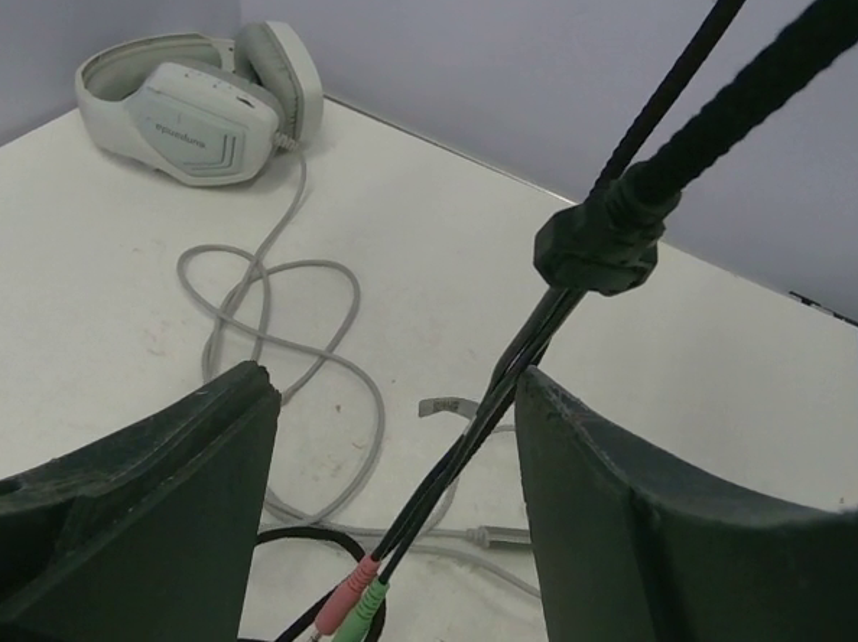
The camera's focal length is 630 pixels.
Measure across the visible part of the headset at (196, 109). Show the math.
Actual span ≈ 19.3 cm
Edges: (85, 125), (322, 92)
Apparent span = √((322 − 85)² + (125 − 92)²) = 239 px
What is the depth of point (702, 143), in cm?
8.4
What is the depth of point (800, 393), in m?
0.474
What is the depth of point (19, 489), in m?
0.072
